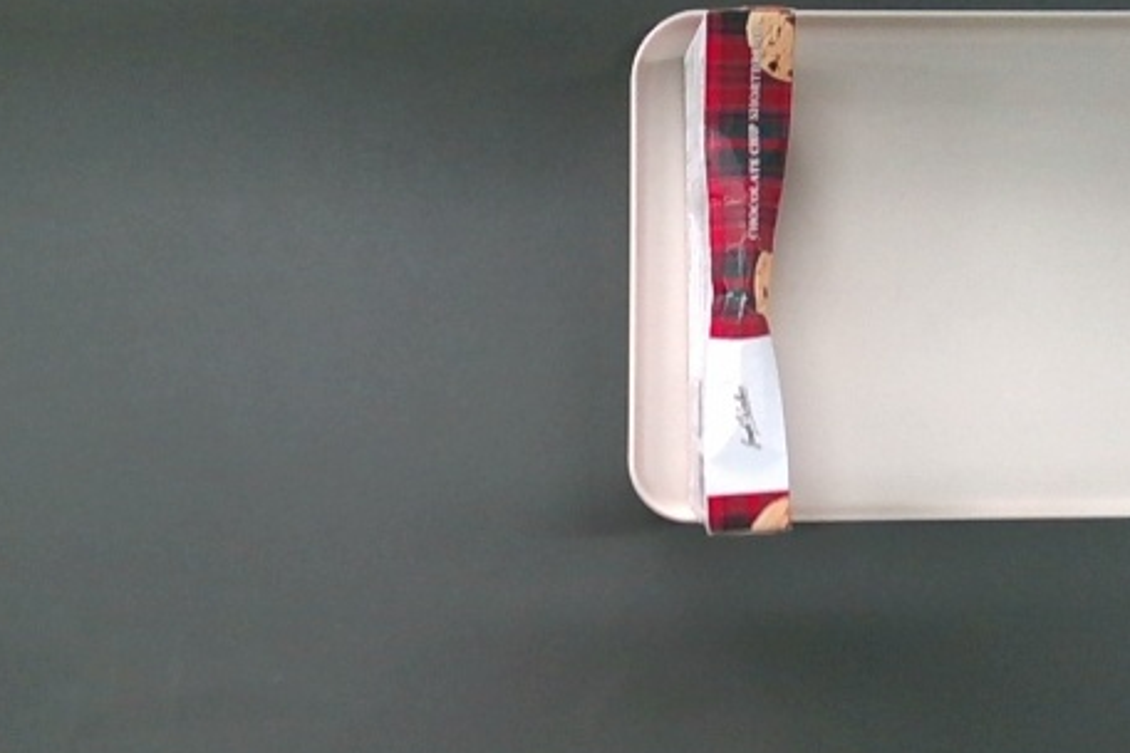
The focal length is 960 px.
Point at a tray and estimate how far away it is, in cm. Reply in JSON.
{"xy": [1046, 281], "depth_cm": 49.7}
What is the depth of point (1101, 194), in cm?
49.2
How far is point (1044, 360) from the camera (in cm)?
50.2
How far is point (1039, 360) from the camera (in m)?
0.502
